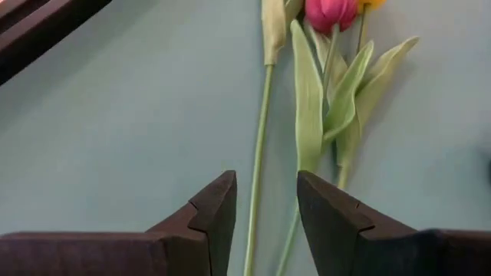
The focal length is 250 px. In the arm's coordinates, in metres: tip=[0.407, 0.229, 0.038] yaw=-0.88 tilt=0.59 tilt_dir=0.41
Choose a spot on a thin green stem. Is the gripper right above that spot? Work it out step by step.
Thin green stem: at (258, 145)
Where the gripper would land: (251, 186)
Error right in the image ~ 0.004 m
Error up in the image ~ 0.025 m
Image right, in the arm's axes = (cos(yaw), sin(yaw)) = (cos(-0.88), sin(-0.88)) = (0.637, -0.771)
Image up, in the arm's axes = (-sin(yaw), cos(yaw)) = (0.771, 0.637)
Move = error right * image right + error up * image up = 0.004 * (0.637, -0.771) + 0.025 * (0.771, 0.637) = (0.022, 0.013) m
Goal = tip + move = (0.407, 0.229) + (0.022, 0.013) = (0.429, 0.242) m
Length of the move = sqrt(0.022**2 + 0.013**2) = 0.026 m
Lined up (within 0.02 m)? 0.026 >= 0.02, so no
